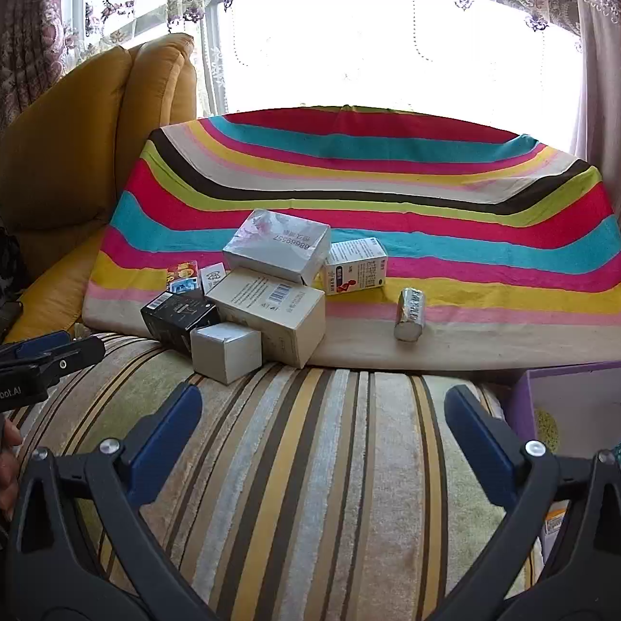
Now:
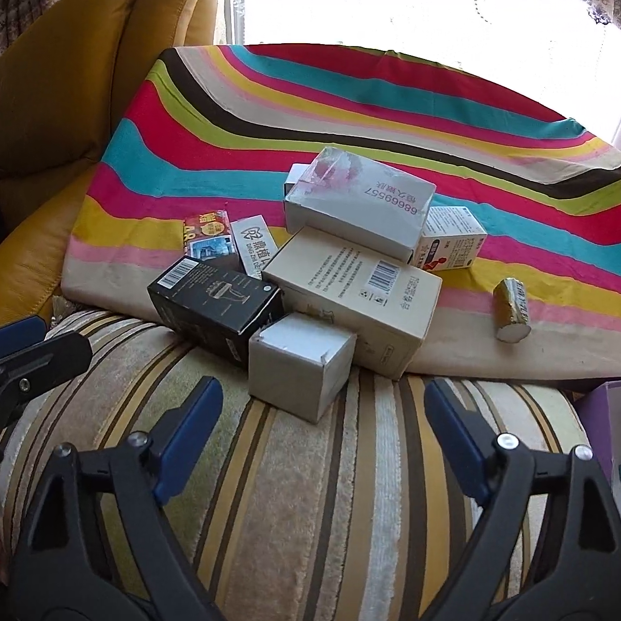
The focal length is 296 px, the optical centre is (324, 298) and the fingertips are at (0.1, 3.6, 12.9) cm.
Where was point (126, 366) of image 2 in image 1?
[123, 357]
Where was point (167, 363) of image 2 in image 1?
[148, 356]
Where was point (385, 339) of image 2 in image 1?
[277, 334]
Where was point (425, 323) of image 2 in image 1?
[299, 320]
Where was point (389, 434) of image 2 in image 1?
[272, 394]
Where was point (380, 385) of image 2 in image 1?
[284, 370]
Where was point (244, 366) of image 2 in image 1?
[190, 352]
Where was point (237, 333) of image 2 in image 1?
[185, 330]
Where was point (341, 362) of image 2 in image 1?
[245, 347]
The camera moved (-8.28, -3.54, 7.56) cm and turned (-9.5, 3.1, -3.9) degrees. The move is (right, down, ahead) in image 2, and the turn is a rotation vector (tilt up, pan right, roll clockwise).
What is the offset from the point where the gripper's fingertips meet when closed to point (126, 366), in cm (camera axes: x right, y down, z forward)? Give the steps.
Same point in image 1: (123, 357)
Lens distortion: large, but it mostly cancels out here
With the camera's turn undone = (123, 357) rotated by (9.5, -3.1, 3.9) degrees = (100, 294)
Disparity in y = 294 − 366 = -72 px
Pixels from centre = 294 − 298 = -4 px
Depth = (focal length × move down − pixels from centre × move ahead) ÷ disparity = (296 × (-3.54) − (-4) × 7.56) ÷ (-72) = (-1047.84 − (-30.24)) ÷ (-72) = -1017.6 ÷ (-72) = 14.1 cm
Right of the camera ≈ -11.5 cm
Down from the camera ≈ 4.0 cm
Offset = (right, down, depth) − fingertips = (-11.5, 4.0, 14.1) − (0.1, 3.6, 12.9) = (-11.6, 0.4, 1.2) cm
Is that point where the fingertips would close? no
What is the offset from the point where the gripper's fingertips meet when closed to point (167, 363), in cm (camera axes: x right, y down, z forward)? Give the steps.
Same point in image 1: (148, 356)
Lens distortion: large, but it mostly cancels out here
With the camera's turn undone = (148, 356) rotated by (9.5, -3.1, 3.9) degrees = (127, 295)
Disparity in y = 295 − 363 = -68 px
Pixels from centre = 295 − 298 = -3 px
Depth = (focal length × move down − pixels from centre × move ahead) ÷ disparity = (296 × (-3.54) − (-3) × 7.56) ÷ (-68) = (-1047.84 − (-22.68)) ÷ (-68) = -1025.16 ÷ (-68) = 15.1 cm
Right of the camera ≈ -9.1 cm
Down from the camera ≈ 3.8 cm
Offset = (right, down, depth) − fingertips = (-9.1, 3.8, 15.1) − (0.1, 3.6, 12.9) = (-9.2, 0.2, 2.2) cm
Is that point where the fingertips would close? no
